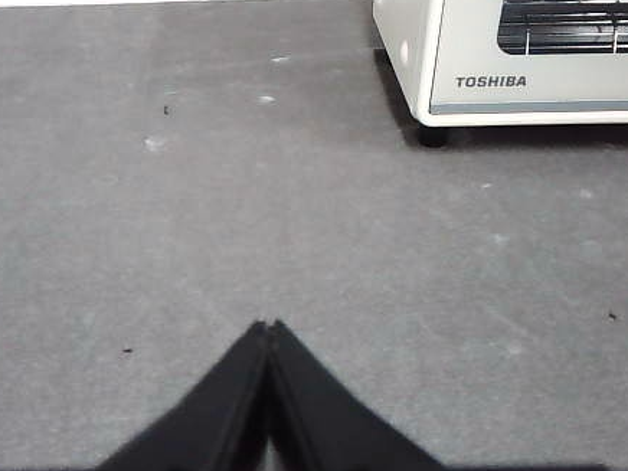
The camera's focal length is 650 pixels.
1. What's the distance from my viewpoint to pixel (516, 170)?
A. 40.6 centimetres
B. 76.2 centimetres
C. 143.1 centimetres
A
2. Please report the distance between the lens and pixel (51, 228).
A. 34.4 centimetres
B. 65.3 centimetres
A
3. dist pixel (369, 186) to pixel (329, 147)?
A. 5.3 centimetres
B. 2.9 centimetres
A
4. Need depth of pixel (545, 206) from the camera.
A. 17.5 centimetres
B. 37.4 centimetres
B
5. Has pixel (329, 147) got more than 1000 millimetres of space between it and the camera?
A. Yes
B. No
B
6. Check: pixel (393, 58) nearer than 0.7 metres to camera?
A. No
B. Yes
B
